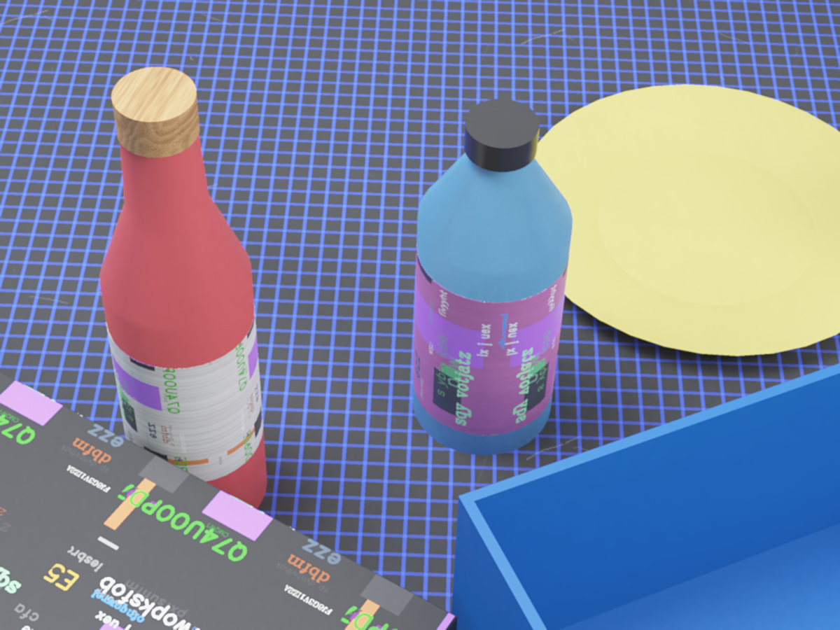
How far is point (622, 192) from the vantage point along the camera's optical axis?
0.915 meters

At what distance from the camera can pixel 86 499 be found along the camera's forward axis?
0.700 meters

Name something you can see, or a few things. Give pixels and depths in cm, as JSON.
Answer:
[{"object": "plate", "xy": [702, 218], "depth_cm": 90.4}]

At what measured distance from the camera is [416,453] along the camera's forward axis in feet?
2.625

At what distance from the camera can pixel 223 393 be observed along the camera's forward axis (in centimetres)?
70.2

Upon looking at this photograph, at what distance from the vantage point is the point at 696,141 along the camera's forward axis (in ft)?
3.086

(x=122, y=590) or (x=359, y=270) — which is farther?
(x=359, y=270)

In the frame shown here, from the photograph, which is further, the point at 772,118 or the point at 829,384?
the point at 772,118

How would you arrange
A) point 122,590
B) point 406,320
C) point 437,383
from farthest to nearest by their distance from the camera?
point 406,320 > point 437,383 > point 122,590

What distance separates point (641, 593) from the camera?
0.742 meters

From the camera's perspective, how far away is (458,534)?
0.651 metres

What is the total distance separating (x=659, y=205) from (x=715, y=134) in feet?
0.206

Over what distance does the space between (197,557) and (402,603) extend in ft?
0.276

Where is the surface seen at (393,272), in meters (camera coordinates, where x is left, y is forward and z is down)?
(0.014, 0.878, -0.022)

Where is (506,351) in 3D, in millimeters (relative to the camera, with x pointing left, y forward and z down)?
(-37, 747, 16)

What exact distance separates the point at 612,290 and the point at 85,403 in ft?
0.864

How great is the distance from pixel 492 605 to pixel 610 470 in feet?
0.231

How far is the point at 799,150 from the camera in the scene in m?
0.931
